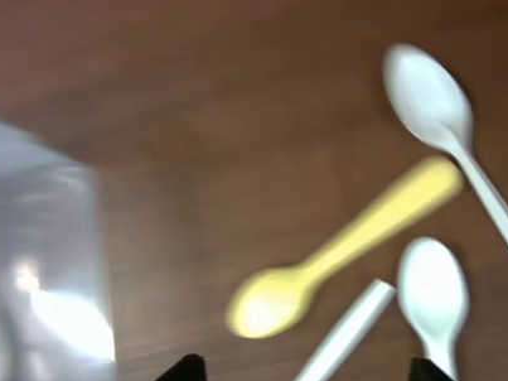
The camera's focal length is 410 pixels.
Prompt: If the picture were mirrored horizontally, on which side of the white spoon seen at column 426, row 95 would the yellow spoon seen at column 272, row 298 show up, right or left?
Response: right

Prompt: Picture this frame reflected across its horizontal center line. On which side of the yellow spoon seen at column 272, row 298, right or left, does the white handle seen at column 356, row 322 land?
Response: right

Prompt: Would it be wrong to say the gripper is to the left of the white spoon seen at column 426, row 95 in the wrist camera image?
Response: no

